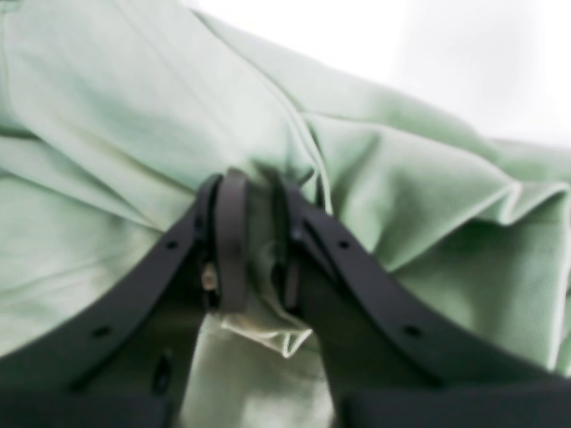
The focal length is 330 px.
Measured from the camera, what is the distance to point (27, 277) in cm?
12.1

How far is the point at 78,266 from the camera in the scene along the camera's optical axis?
0.398ft

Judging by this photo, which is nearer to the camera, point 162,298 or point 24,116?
point 162,298

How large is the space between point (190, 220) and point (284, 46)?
7.4cm

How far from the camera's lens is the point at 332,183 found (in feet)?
0.38

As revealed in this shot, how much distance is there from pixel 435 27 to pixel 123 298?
0.13 m

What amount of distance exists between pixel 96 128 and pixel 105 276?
0.06 meters

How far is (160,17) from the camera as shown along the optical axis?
0.12 m

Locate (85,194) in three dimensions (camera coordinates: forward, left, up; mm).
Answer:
(119, 77, 7)

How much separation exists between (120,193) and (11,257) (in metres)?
0.05

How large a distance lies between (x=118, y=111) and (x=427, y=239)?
0.383ft

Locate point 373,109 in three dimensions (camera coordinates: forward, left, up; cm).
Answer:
(11.6, -3.0, 3.6)

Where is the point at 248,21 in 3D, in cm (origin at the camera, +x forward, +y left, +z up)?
(12.1, 1.4, 7.2)

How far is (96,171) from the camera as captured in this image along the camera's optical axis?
0.379 ft

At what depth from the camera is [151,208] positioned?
116mm

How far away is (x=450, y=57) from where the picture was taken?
117mm

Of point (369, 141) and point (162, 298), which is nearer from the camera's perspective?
point (162, 298)

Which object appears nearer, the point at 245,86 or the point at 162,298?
the point at 162,298

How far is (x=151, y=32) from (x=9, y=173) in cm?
8.0

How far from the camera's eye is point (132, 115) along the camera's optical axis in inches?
4.54

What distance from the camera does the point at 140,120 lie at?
11.5 centimetres
